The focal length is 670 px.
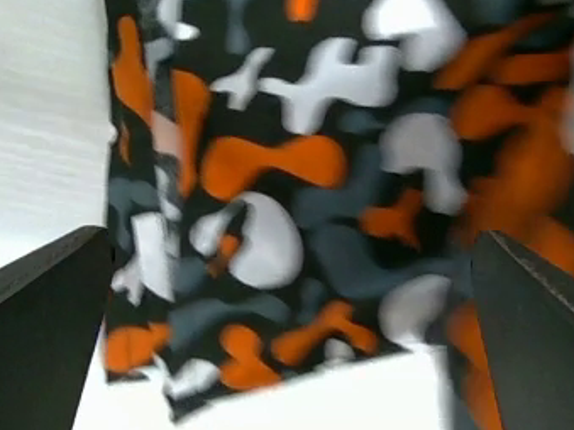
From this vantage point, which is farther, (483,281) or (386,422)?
(386,422)

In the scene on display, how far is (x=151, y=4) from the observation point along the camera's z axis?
0.196 m

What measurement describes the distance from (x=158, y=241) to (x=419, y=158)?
110 mm

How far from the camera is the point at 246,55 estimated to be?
0.216 meters

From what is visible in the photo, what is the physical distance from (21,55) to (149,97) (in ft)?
0.133

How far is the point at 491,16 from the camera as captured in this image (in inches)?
8.51

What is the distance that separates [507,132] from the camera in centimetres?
25.9

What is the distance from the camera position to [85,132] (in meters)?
0.227

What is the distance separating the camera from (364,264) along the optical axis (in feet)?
0.990

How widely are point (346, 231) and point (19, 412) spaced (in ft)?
0.631

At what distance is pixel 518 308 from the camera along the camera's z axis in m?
0.116

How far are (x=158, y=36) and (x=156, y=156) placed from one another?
46 mm

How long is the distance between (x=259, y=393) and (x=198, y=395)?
51mm

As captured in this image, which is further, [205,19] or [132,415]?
[132,415]

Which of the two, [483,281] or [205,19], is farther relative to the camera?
[205,19]

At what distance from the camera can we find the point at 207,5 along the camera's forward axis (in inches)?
7.87

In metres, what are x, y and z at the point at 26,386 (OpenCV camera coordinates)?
(-0.043, 0.028, 0.113)

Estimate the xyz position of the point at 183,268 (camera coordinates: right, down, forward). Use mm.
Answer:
(-41, 21, 268)

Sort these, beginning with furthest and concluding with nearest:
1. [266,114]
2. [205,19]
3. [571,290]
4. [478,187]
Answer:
[478,187] → [266,114] → [205,19] → [571,290]

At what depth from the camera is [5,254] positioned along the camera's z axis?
0.253m

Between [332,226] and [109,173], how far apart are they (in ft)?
0.316

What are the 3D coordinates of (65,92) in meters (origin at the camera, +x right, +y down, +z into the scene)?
(-0.072, -0.040, 0.215)

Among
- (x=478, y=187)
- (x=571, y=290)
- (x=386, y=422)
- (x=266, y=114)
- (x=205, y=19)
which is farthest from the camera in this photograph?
(x=386, y=422)
